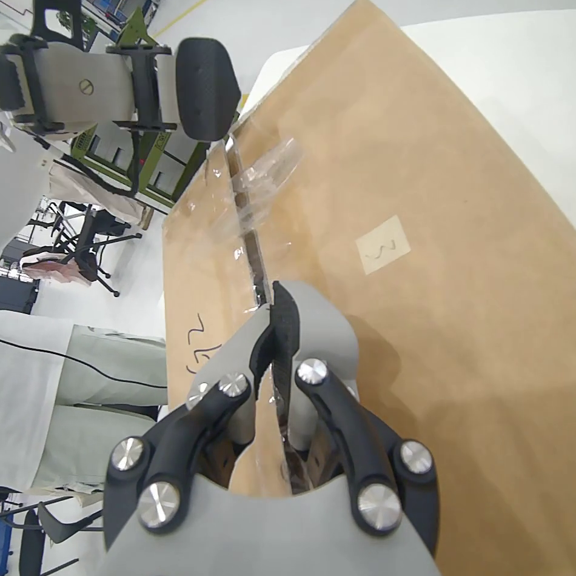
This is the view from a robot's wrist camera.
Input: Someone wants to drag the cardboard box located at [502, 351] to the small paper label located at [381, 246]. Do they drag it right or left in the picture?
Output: left
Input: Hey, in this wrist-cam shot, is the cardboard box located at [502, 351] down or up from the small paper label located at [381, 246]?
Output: down
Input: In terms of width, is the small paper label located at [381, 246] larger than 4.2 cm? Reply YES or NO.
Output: NO
